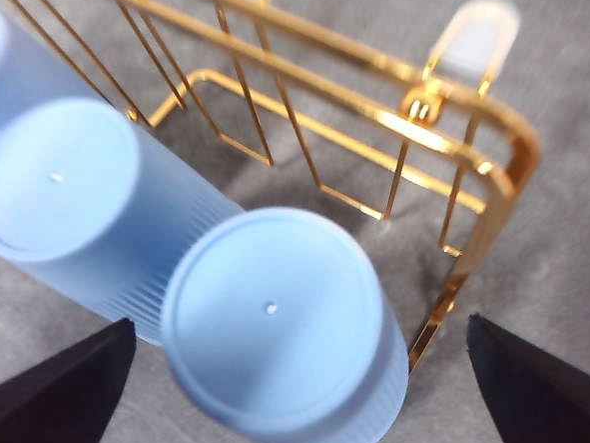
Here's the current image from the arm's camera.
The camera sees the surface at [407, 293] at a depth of 24.8 centimetres.
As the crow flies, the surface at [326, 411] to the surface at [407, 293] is 15.7 centimetres.
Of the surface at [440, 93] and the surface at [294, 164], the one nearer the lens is the surface at [440, 93].
